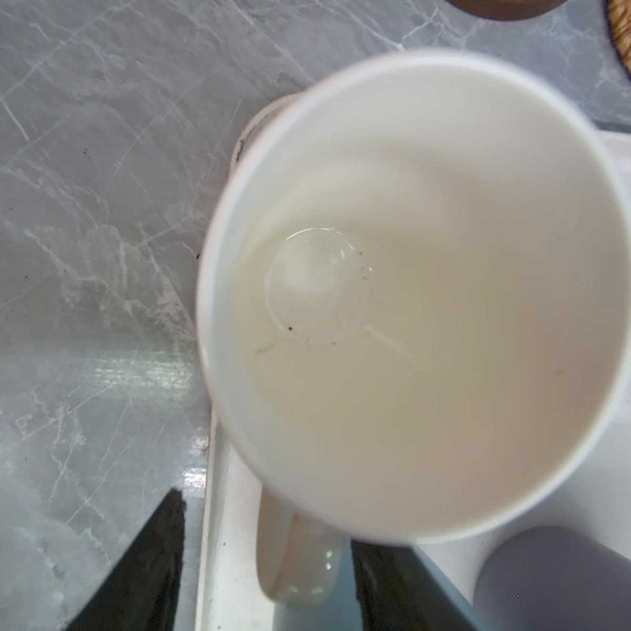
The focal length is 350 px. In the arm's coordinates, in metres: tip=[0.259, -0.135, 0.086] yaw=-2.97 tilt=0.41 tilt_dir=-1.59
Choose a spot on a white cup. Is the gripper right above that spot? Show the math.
White cup: pixel (462, 491)
Spot straight below the gripper: (266, 513)
Gap right in the image ≈ 0.038 m
Gap up in the image ≈ 0.017 m
Image right, in the arm's axes = (cos(yaw), sin(yaw)) = (cos(-2.97), sin(-2.97)) = (-0.985, -0.171)
Image up, in the arm's axes = (-sin(yaw), cos(yaw)) = (0.171, -0.985)
Move = gap right * image right + gap up * image up = 0.038 * (-0.985, -0.171) + 0.017 * (0.171, -0.985) = (-0.035, -0.023) m
Goal = tip + move = (0.259, -0.135) + (-0.035, -0.023) = (0.224, -0.158) m
Distance to move = sqrt((-0.035)^2 + (-0.023)^2) = 0.042 m
Lined up (within 0.02 m)? 0.042 >= 0.02, so no
